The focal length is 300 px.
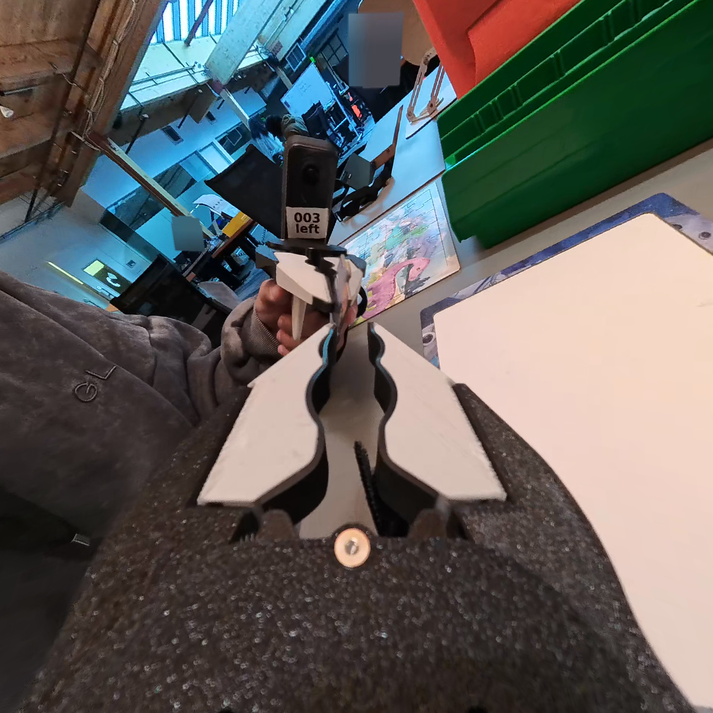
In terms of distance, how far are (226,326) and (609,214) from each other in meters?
0.395

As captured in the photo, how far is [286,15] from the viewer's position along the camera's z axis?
4.822m

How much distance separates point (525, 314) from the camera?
0.253 m

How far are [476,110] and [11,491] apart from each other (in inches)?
25.57

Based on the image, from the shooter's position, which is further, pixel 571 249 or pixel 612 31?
pixel 612 31

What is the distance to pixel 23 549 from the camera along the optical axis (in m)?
0.254

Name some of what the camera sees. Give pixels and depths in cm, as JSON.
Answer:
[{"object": "puzzle board", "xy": [578, 366], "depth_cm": 20.1}]

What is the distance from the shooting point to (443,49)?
1.453 feet

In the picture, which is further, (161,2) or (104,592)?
(161,2)

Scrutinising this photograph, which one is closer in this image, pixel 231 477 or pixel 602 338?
pixel 231 477

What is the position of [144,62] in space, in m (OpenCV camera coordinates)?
(-3.396, -4.709, 4.786)

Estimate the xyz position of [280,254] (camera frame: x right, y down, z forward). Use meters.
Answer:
(-0.061, -0.081, 0.238)

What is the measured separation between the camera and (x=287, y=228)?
0.948ft

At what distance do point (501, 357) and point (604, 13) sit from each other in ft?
1.321

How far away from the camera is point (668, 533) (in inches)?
5.28

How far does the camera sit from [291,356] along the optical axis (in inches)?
4.27

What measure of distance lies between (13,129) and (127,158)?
130.2 centimetres

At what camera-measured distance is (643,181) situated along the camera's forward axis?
258 mm
